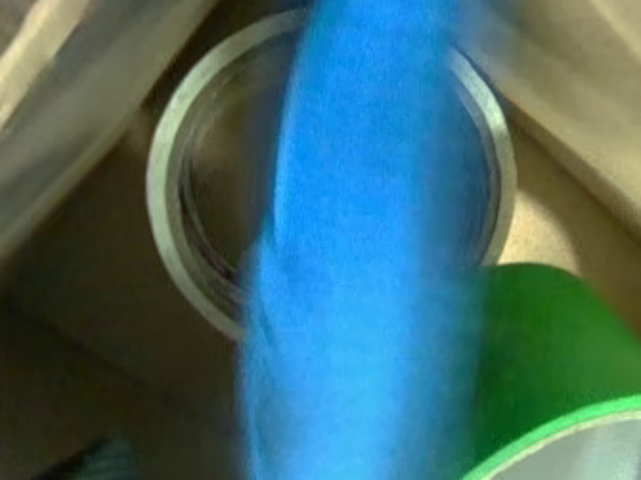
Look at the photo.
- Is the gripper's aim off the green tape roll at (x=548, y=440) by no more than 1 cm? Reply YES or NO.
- NO
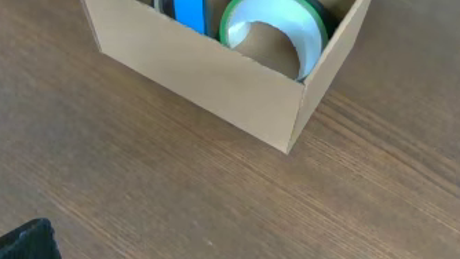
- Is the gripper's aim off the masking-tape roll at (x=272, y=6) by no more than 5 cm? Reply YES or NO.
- YES
